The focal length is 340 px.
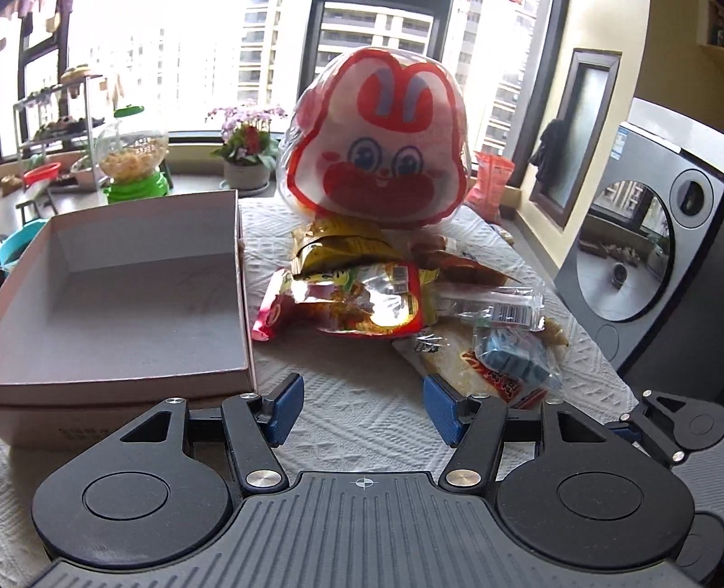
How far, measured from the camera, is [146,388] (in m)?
0.120

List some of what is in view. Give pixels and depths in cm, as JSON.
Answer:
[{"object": "box", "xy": [122, 290], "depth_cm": 23.9}]

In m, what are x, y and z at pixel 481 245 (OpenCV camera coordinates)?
(0.144, -0.064, 0.391)

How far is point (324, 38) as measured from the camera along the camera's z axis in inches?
56.17

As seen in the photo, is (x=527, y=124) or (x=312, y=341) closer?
(x=312, y=341)

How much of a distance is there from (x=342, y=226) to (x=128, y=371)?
0.723 feet

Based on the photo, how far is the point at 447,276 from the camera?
27.4 cm

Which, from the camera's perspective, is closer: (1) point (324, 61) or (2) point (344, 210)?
(2) point (344, 210)

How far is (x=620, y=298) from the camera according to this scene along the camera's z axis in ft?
2.978

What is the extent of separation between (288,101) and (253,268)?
182.2cm

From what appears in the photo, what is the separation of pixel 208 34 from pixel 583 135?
2115 millimetres

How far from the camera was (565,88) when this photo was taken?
128.5 cm

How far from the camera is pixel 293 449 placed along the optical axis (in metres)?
0.173

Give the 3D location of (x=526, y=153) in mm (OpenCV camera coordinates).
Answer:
(967, -861, 1707)

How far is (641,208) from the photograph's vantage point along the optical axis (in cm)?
80.7

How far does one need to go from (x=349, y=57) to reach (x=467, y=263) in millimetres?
234

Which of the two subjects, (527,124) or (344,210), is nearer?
(344,210)

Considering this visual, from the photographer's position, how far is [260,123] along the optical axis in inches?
57.63
